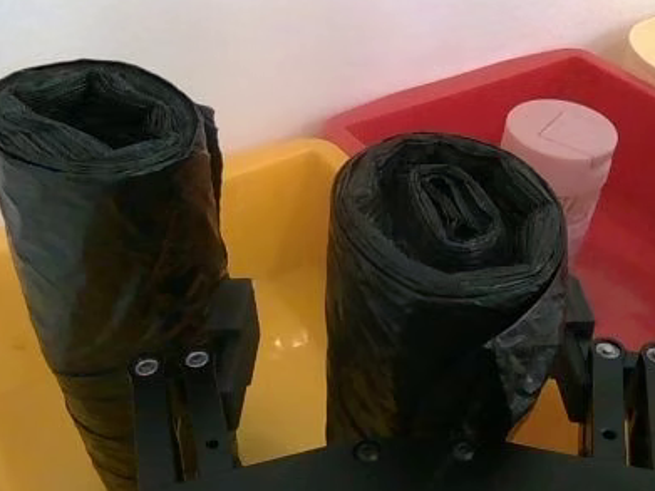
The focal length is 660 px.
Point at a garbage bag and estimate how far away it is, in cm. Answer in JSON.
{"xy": [103, 156], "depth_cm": 13.4}
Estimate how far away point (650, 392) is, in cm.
14.3
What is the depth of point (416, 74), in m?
0.342
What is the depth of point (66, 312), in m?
0.157
